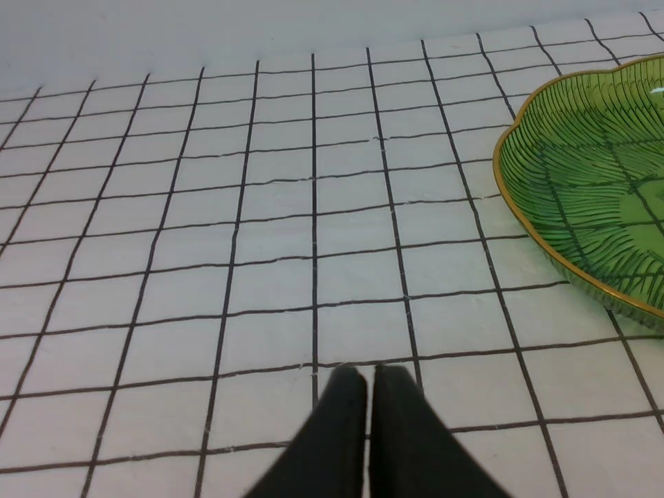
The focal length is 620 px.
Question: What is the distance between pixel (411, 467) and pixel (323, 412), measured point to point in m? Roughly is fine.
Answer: Estimated: 0.02 meters.

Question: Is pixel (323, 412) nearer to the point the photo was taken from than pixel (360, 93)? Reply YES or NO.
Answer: YES

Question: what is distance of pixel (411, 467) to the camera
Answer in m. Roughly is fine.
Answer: Pixel (411, 467) sits about 0.08 meters away.

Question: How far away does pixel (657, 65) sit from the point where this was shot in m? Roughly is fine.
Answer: Depth: 0.41 meters.

